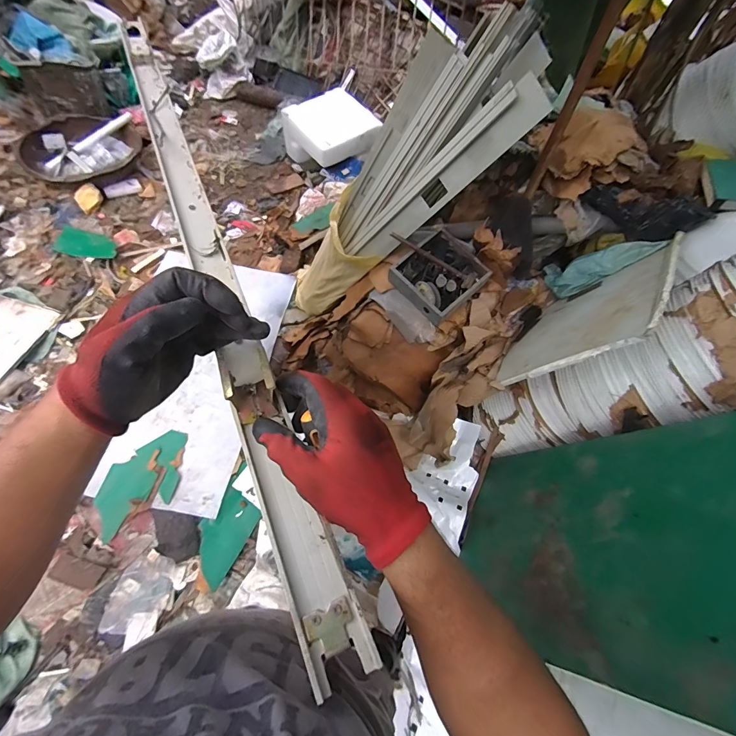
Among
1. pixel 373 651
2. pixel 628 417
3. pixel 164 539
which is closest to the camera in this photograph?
pixel 373 651

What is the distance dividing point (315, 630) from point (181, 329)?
0.236m

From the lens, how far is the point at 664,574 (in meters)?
0.800

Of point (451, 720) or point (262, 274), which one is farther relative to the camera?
point (262, 274)

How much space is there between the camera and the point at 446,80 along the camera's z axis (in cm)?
97.4

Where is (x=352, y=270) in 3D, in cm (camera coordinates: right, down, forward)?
(-6.1, -38.7, 147.0)

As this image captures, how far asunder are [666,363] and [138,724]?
3.989 feet

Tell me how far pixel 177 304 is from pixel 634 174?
143.4 cm

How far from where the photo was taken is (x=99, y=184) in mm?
2090

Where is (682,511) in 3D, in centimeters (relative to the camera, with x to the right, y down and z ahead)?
(67.6, 30.7, 79.4)

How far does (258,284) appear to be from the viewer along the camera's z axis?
1.813 meters

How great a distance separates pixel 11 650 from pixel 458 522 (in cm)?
145.5

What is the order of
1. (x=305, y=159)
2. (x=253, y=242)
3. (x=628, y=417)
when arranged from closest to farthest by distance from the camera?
(x=628, y=417), (x=253, y=242), (x=305, y=159)

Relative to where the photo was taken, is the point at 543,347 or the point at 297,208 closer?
the point at 543,347

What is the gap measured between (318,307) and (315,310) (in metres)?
0.027

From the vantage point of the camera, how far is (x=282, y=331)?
177.8 centimetres

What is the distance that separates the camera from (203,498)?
1.416 meters

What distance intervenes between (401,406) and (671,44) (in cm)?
144.4

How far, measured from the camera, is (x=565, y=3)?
1.354 m

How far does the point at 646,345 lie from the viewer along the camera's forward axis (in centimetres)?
99.9

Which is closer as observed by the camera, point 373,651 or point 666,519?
point 373,651

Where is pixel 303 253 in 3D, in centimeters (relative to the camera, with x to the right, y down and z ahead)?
(-34.0, -60.0, 194.4)

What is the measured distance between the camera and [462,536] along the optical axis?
1.328 meters
